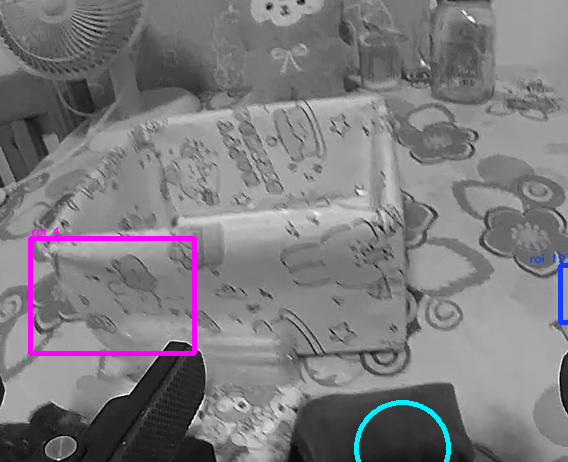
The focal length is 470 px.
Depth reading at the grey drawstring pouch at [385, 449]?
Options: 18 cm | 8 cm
18 cm
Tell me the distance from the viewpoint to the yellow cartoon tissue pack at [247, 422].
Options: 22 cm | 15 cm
22 cm
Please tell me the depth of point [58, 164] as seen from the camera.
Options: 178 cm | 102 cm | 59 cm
59 cm
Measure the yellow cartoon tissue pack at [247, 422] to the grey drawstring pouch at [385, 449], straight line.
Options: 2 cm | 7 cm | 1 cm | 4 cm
7 cm
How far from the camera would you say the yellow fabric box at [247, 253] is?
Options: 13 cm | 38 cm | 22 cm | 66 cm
22 cm
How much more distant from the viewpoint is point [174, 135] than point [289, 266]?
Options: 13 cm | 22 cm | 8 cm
13 cm
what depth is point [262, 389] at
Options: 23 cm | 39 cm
23 cm
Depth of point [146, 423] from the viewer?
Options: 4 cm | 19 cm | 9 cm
9 cm
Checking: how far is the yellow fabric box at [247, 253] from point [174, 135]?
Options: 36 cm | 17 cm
17 cm
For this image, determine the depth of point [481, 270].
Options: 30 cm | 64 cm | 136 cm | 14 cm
30 cm
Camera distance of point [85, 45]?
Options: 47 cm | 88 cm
47 cm
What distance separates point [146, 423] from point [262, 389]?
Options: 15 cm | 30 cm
15 cm
